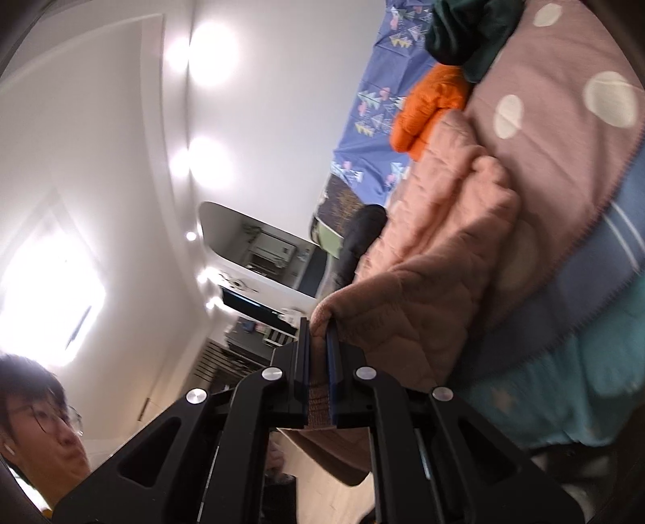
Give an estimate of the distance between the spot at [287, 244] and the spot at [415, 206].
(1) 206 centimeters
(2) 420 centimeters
2
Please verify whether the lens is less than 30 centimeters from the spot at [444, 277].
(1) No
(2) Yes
2
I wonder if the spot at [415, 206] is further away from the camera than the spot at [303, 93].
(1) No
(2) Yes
1
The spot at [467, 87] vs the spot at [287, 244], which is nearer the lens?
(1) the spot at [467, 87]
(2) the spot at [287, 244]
1
